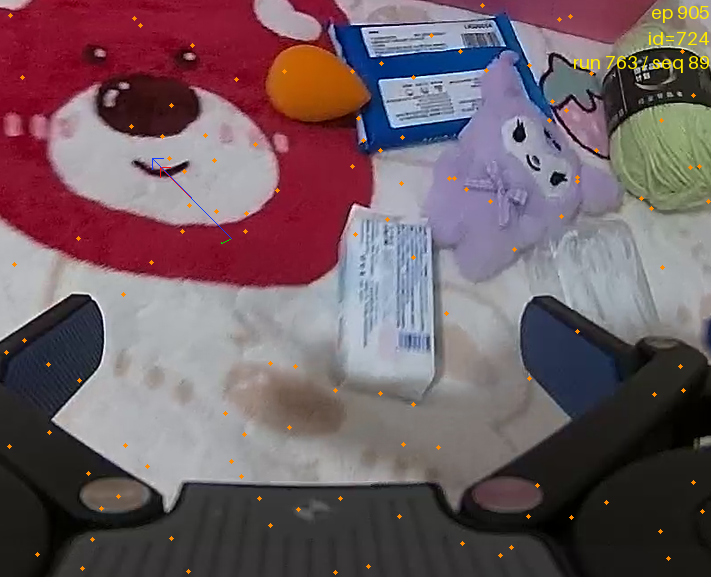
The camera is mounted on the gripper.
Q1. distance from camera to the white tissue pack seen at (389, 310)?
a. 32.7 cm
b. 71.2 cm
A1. a

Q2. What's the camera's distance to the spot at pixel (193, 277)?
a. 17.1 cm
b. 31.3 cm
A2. b

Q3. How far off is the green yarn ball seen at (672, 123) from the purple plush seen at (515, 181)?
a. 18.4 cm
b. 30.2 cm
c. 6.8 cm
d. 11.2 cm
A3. d

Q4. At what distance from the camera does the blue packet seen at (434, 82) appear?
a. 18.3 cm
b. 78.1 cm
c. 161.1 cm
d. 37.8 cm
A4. d

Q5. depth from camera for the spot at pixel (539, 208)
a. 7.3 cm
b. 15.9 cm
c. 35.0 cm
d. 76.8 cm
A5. c

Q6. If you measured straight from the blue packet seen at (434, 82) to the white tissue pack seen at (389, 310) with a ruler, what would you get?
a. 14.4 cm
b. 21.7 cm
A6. a

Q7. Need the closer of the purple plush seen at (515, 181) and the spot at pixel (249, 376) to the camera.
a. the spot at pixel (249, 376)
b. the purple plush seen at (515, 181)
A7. a

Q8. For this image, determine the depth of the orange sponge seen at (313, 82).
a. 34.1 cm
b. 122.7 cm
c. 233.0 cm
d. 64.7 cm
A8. a

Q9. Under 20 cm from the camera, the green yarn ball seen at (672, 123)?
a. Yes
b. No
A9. b

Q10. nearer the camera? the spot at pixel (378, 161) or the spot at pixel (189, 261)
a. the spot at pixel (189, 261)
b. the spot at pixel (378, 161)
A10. a

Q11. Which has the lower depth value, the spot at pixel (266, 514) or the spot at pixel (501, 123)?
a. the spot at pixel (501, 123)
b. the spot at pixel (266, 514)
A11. b

